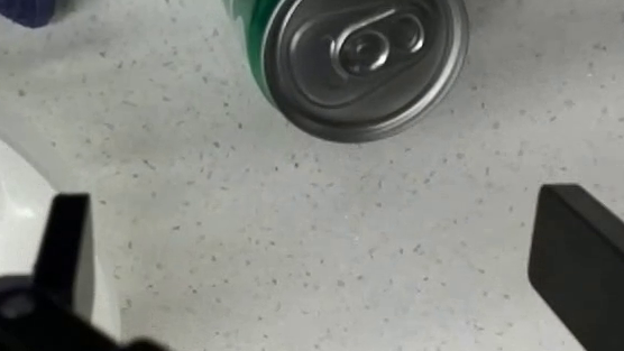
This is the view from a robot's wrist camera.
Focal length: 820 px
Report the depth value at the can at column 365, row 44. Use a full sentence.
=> In this image, the depth of the can at column 365, row 44 is roughly 21.3 centimeters.
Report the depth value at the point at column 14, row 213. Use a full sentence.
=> In this image, the depth of the point at column 14, row 213 is roughly 33.4 centimeters.
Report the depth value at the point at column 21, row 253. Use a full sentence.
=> In this image, the depth of the point at column 21, row 253 is roughly 34.3 centimeters.
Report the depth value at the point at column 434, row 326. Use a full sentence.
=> In this image, the depth of the point at column 434, row 326 is roughly 41.7 centimeters.
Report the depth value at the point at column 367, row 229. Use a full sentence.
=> In this image, the depth of the point at column 367, row 229 is roughly 37.9 centimeters.
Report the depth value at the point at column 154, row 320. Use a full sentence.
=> In this image, the depth of the point at column 154, row 320 is roughly 37.9 centimeters.
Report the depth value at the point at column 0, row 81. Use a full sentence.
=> The depth of the point at column 0, row 81 is 30.3 centimeters.
